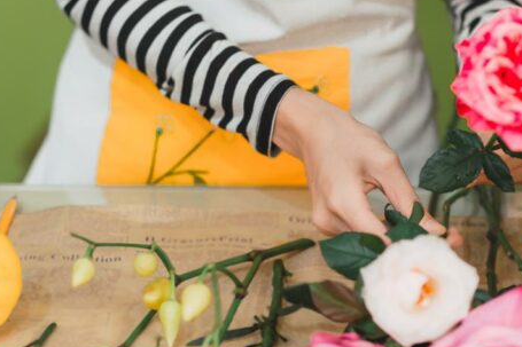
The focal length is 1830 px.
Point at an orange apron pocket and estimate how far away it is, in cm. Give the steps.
Location: (196, 139)
Endpoints: (98, 160), (349, 94)
Size in the image = √((349 - 98)² + (160 - 94)²) = 260 px
Actual size ≈ 21.4 cm
Depth = focal length × actual size / size in the image = 1830 × 21.4 / 260 = 150.6 cm
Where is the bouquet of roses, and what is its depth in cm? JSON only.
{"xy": [445, 300], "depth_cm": 109.2}
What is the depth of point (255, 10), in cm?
150.8
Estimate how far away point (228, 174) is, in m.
1.499
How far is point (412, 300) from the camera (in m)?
1.087
